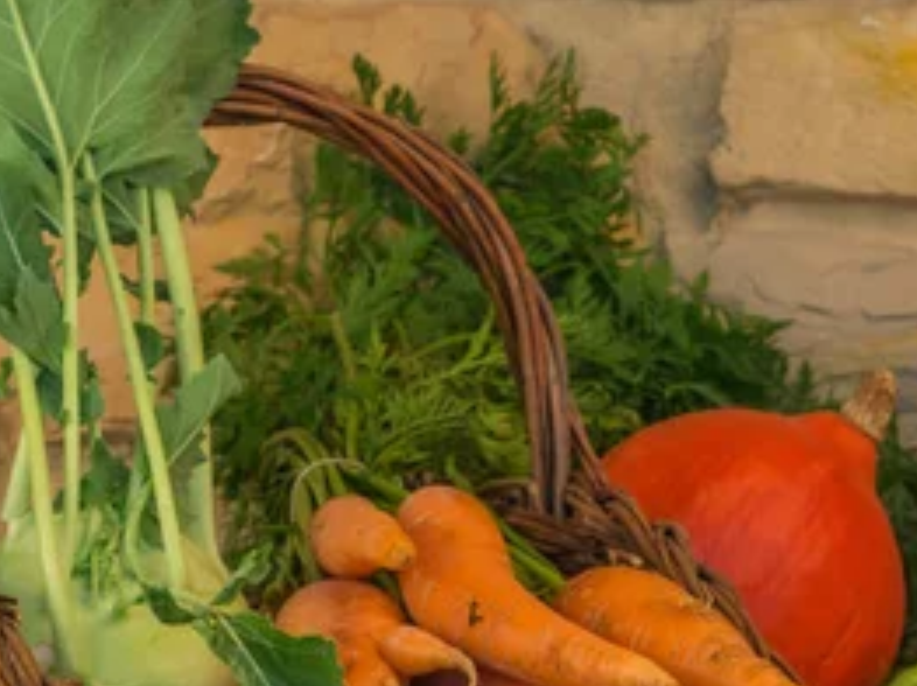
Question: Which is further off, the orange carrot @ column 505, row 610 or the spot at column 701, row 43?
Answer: the spot at column 701, row 43

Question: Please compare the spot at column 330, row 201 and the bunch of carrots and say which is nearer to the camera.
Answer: the bunch of carrots

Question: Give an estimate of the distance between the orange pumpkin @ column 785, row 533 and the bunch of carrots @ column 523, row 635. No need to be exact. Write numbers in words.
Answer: twenty-one centimetres

